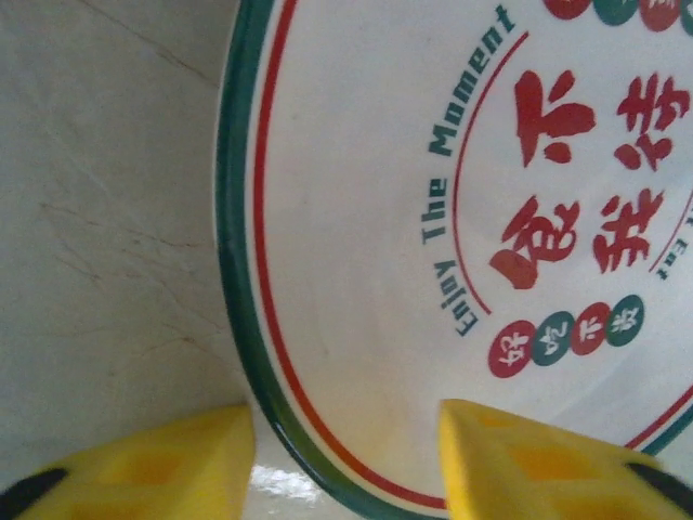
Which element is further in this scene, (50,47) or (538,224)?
(538,224)

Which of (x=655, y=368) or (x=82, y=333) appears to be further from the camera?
(x=655, y=368)

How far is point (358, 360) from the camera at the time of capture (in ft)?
0.306

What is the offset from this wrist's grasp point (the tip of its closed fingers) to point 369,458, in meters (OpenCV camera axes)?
(0.007, 0.014, 0.013)

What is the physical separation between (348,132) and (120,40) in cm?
3.8

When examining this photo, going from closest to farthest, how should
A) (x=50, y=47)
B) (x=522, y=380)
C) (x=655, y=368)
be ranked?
(x=50, y=47) → (x=522, y=380) → (x=655, y=368)

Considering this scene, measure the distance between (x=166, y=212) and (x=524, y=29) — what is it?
7.9 cm

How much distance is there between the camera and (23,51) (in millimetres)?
59

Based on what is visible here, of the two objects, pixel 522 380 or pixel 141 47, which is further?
pixel 522 380

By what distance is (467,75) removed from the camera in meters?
0.083

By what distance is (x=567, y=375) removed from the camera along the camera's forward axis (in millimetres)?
125

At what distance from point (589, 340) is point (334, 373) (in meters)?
0.082

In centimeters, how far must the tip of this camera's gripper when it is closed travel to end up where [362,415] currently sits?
0.8

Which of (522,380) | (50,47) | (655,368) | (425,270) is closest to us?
(50,47)

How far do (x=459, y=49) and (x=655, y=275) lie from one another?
0.337 feet

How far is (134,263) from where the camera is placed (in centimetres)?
7.3

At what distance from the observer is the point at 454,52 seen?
0.081m

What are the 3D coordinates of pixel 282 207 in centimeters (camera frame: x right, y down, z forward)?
(-1.0, -1.0, 7.5)

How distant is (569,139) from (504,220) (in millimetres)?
25

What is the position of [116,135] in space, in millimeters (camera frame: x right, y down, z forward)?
(-35, -20, 67)

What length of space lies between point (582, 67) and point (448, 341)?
0.230ft

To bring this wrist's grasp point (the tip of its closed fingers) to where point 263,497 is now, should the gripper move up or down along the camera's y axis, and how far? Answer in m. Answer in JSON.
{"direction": "down", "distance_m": 0.021}

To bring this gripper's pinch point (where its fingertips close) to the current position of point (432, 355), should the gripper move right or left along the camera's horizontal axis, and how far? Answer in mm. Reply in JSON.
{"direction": "right", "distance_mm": 21}

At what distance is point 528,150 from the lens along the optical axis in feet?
0.314

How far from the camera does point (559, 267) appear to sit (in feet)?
0.369

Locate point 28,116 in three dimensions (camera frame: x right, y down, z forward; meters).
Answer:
(-0.046, -0.021, 0.062)

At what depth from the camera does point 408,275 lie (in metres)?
0.092
